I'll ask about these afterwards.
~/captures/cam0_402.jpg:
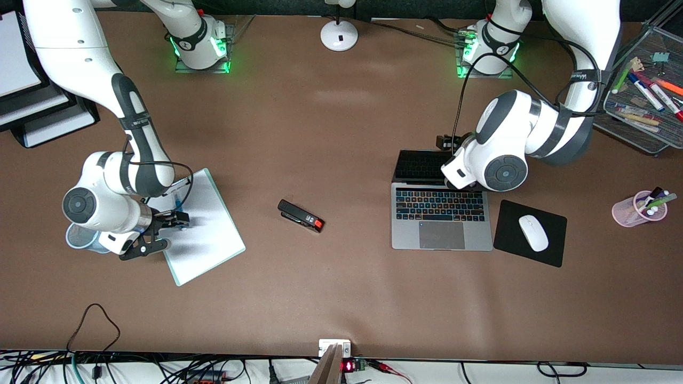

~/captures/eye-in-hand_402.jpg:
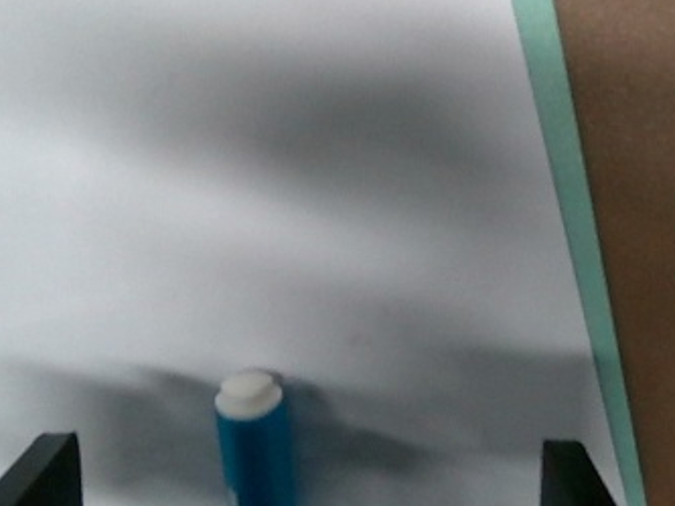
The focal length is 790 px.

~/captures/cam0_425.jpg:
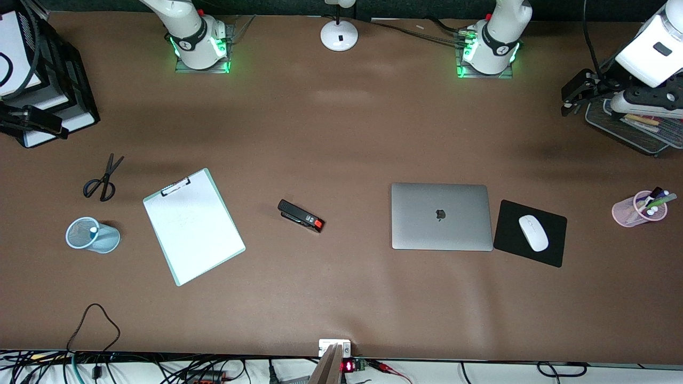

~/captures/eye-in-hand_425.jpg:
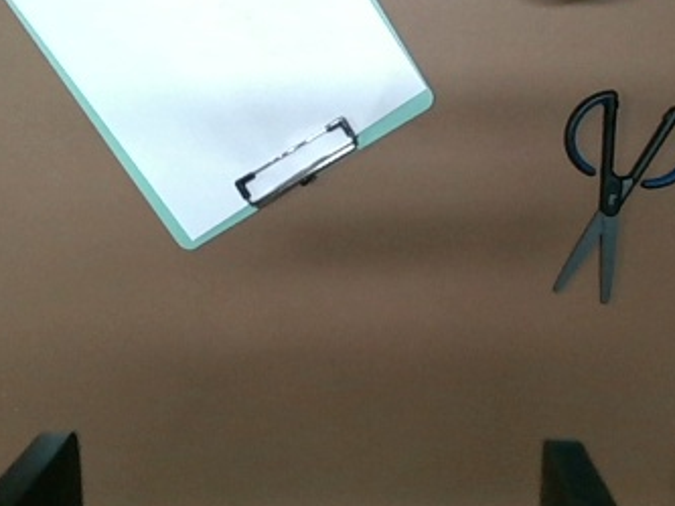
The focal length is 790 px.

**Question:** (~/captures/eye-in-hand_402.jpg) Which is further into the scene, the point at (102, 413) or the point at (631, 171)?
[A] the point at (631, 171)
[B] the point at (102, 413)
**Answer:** B

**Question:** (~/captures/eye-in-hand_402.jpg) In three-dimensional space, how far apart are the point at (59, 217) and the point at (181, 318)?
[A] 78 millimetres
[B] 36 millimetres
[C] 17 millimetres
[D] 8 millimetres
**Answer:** B

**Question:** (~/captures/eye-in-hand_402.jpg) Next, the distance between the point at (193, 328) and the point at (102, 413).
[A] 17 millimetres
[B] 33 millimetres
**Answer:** B

